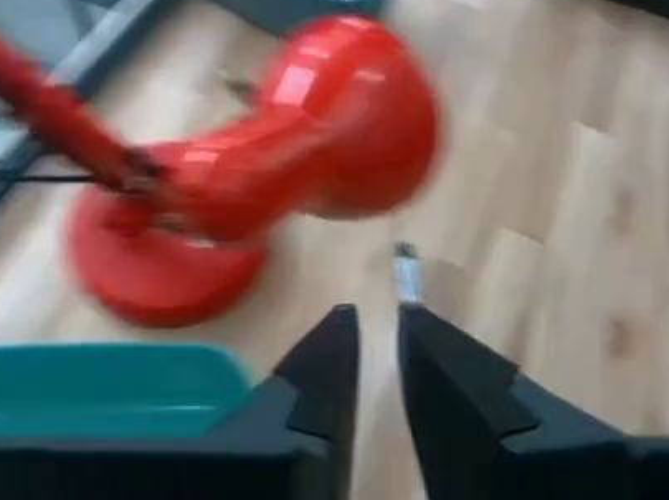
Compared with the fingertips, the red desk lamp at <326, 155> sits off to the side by 1.6 cm to the left.
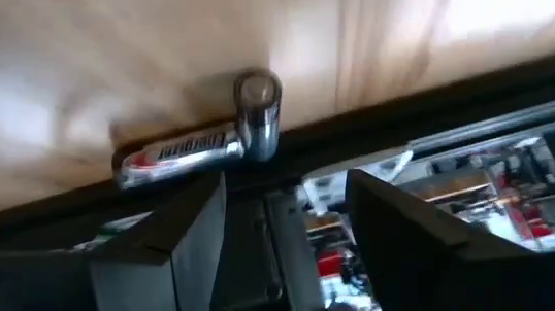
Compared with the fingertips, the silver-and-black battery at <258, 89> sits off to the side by 1.0 cm to the left.
